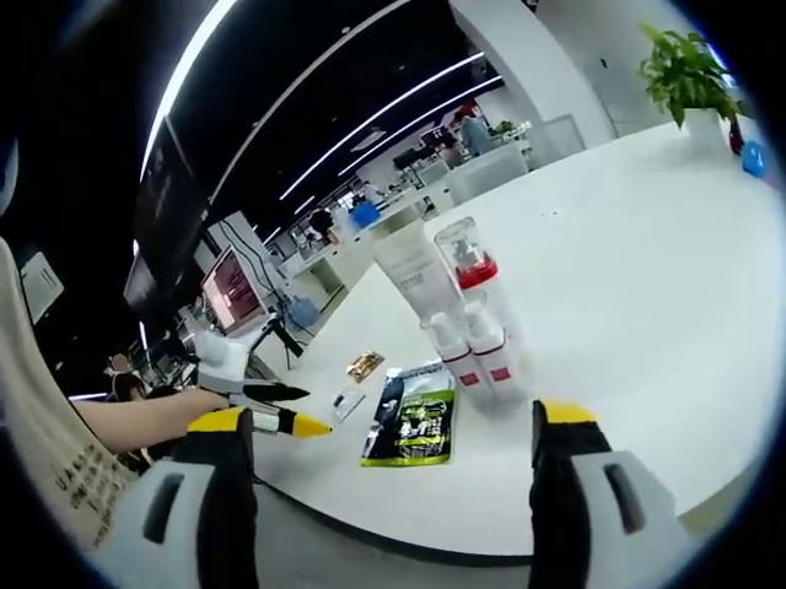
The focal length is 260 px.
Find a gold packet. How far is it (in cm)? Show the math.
Pixel: (364, 365)
Opposite edges: (351, 377), (376, 353)
Span in the image = √((376 - 351)² + (377 - 353)²) = 35 px
Physical span ≈ 6.3 cm
Distance = focal length × physical span / span in the image = 260 × 6.3 / 35 = 46.8 cm
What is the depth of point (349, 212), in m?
2.950
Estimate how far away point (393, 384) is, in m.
0.352
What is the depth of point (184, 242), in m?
0.513
